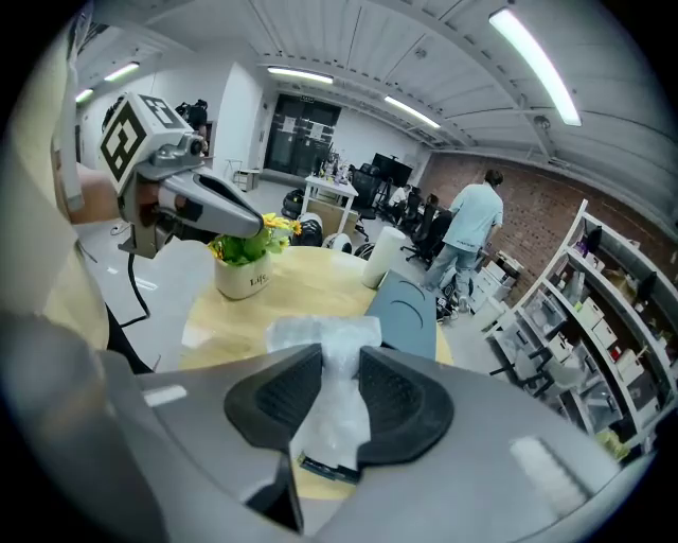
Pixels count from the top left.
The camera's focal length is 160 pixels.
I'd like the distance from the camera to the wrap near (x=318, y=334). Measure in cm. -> 11.6 cm from the camera.
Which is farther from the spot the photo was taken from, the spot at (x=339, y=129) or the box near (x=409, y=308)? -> That would be the spot at (x=339, y=129).
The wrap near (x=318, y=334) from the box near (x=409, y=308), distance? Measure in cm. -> It's about 27.6 cm.
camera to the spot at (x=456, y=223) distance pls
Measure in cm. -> Estimated at 145.1 cm.
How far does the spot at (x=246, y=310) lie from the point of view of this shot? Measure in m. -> The depth is 0.280 m.
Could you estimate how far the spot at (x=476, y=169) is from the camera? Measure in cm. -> I'd say 263.7 cm.
